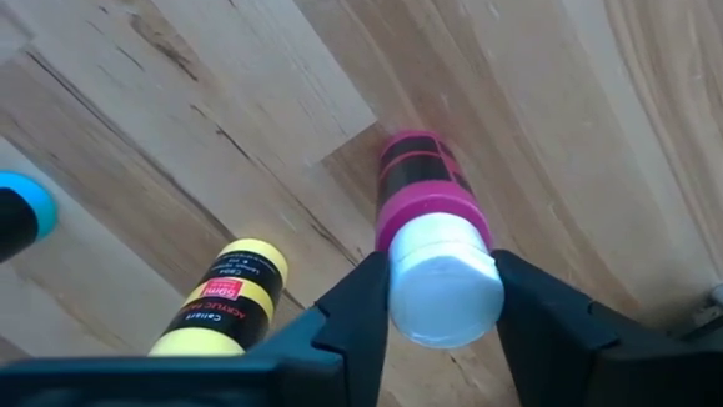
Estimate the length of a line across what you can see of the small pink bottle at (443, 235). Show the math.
Real size ≈ 3.1 cm
Edge pixels: (380, 251), (488, 225)
Size in the image = √((488 - 380)² + (251 - 225)²) = 111 px
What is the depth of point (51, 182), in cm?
17.5
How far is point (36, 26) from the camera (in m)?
0.152
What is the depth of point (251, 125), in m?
0.172
